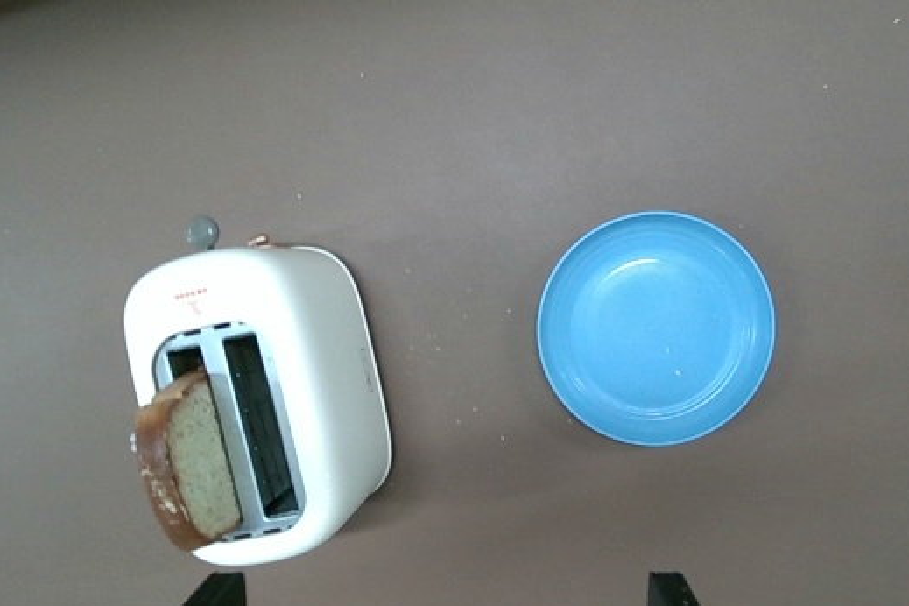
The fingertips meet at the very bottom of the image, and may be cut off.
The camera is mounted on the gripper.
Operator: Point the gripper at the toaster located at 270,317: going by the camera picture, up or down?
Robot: In the wrist camera frame, the gripper points at the toaster located at 270,317 by going up.
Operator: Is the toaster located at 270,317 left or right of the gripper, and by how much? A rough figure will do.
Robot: The TCP must translate sideways to align with the toaster located at 270,317, by 141 mm left.
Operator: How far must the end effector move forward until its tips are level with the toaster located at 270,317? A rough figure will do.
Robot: Measured along the approach axis, the fingertips are short of the toaster located at 270,317 by 299 mm.
